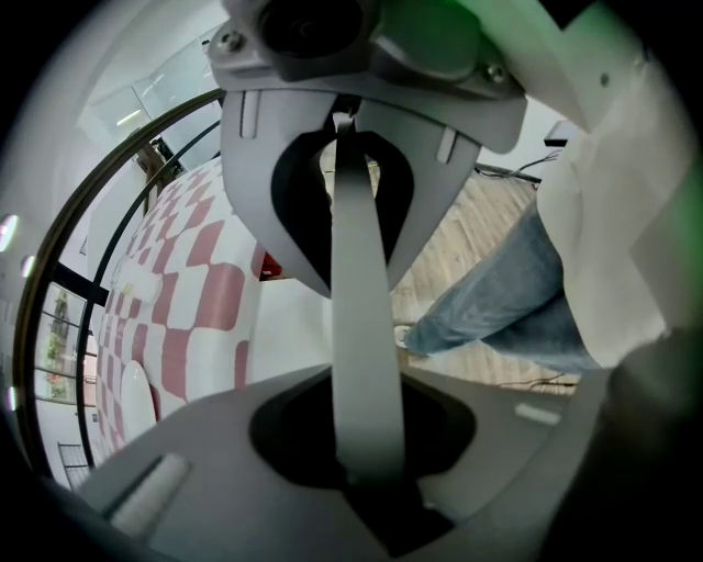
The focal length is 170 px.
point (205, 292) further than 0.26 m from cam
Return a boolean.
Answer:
false
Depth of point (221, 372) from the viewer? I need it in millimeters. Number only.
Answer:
140
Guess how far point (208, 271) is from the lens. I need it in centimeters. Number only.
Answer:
17.9
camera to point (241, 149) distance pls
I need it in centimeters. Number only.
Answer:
4.1
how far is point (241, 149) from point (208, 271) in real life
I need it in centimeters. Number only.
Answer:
21.3
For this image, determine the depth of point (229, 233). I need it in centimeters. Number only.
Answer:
20.9
